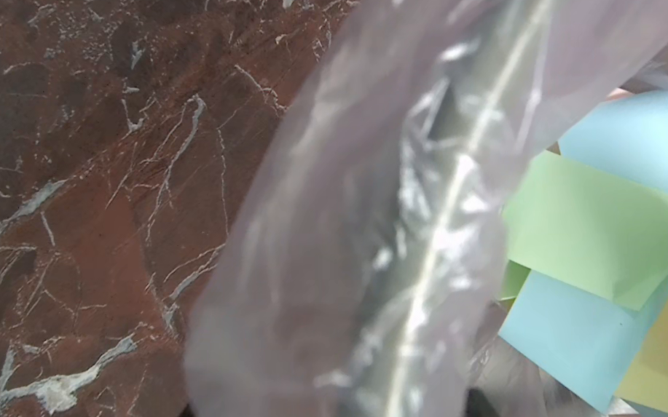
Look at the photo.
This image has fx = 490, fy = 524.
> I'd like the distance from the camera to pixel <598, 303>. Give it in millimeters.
228 millimeters
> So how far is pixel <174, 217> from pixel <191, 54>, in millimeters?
101 millimeters
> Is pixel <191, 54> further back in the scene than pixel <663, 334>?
Yes
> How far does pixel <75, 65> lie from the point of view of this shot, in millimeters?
311 millimeters
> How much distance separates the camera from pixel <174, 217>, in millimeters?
321 millimeters
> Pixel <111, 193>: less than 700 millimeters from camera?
Yes
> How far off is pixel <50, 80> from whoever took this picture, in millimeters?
311 millimeters
